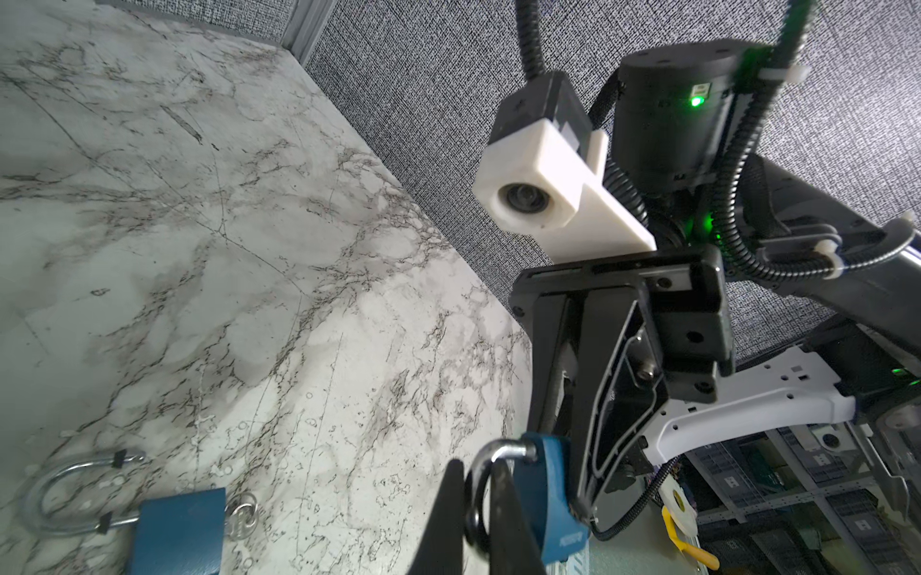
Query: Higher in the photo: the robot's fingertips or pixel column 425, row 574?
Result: The robot's fingertips
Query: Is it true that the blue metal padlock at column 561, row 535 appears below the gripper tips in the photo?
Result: Yes
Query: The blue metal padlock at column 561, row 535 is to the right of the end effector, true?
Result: Yes
